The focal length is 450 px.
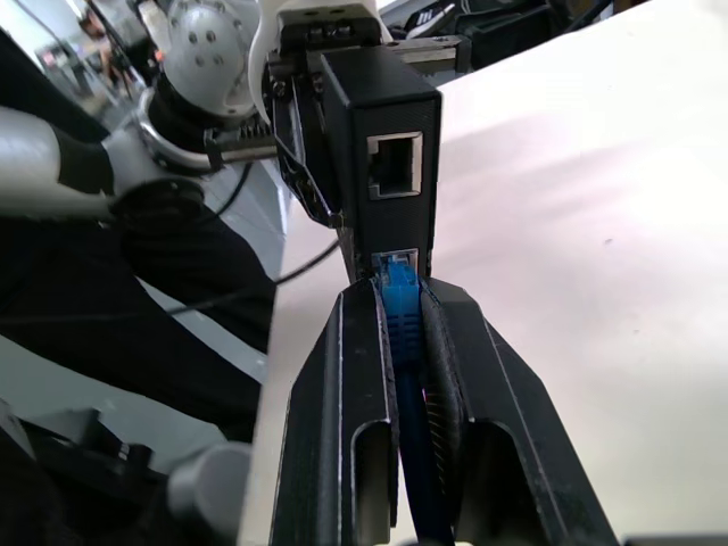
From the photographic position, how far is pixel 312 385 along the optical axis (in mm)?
67

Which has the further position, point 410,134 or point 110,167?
point 110,167

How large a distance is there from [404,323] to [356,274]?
0.03m

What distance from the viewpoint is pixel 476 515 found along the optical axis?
2.55 inches

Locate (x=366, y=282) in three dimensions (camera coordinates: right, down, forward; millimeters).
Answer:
(2, 2, 90)

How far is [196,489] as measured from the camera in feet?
1.25

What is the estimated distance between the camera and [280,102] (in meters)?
0.14

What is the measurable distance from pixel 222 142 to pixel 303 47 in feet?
0.18

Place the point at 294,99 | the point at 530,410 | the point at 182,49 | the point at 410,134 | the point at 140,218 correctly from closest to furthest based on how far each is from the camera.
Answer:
the point at 530,410
the point at 410,134
the point at 294,99
the point at 182,49
the point at 140,218

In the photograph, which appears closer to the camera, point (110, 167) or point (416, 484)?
point (416, 484)

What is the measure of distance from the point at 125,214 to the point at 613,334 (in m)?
0.32

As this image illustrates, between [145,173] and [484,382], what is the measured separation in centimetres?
29.8

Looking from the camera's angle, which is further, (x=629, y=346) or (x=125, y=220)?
(x=125, y=220)

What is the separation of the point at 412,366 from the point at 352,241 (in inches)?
1.43

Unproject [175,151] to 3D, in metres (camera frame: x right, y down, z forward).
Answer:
(-0.114, -0.076, 0.279)

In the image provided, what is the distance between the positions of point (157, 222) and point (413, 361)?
30.3 centimetres

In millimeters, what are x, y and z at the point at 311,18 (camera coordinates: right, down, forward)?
(-15, -81, 142)

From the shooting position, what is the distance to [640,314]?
239 millimetres

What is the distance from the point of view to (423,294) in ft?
0.28

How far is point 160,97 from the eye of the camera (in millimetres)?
260

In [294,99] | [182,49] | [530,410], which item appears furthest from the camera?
[182,49]

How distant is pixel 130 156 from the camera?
0.978 feet

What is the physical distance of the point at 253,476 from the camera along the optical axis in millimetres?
267
